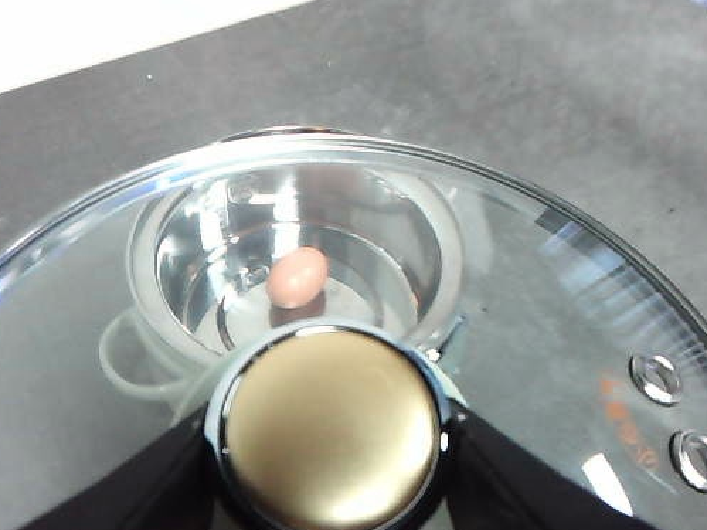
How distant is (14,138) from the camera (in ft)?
2.254

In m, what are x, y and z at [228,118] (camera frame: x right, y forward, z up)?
(-0.140, 0.724, 0.164)

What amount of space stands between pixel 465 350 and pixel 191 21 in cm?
55.5

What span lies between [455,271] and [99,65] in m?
0.561

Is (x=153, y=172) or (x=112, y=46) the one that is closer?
(x=153, y=172)

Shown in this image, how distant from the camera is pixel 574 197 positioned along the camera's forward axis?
675 millimetres

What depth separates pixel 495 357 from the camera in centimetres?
54.0

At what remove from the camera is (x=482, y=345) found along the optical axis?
1.791 ft

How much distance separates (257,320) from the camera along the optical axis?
44.6 centimetres

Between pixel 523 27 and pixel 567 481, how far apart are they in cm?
87.0

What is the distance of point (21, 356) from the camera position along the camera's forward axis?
51.6 cm

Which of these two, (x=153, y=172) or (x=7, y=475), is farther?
(x=7, y=475)

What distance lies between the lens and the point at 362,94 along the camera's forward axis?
0.764 meters

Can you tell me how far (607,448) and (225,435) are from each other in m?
0.457

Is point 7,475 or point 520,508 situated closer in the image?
point 520,508

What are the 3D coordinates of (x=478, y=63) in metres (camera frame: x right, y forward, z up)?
(0.154, 0.816, 0.249)

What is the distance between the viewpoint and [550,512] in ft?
0.279

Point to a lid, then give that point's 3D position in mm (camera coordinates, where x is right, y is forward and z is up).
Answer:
(546, 305), at (170, 574, -36)
